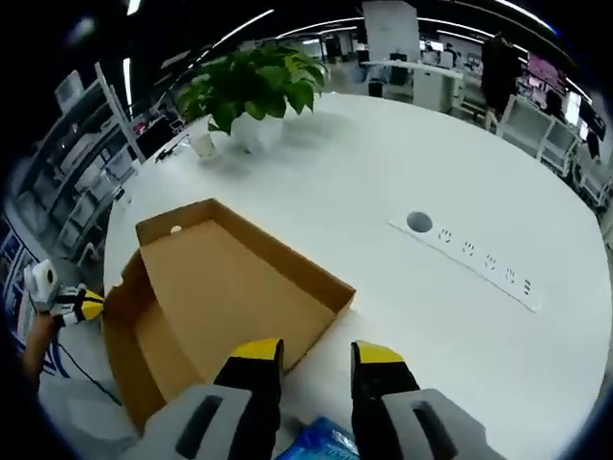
<question>What is the distance between the point at 279,268 and the point at 223,402, measured point to point in inches? Roughly is fine.</question>
<answer>8 inches</answer>
<question>Give the pixel coordinates of any box. If something is missing from the image, reply "none".</question>
<answer>229,287</answer>
<question>Please tell me whether the socket strip or the point at 415,96 is farther from the camera. If something is missing from the image, reply "none".</question>
<answer>the point at 415,96</answer>
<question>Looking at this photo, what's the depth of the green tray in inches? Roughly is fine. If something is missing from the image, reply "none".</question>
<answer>none</answer>
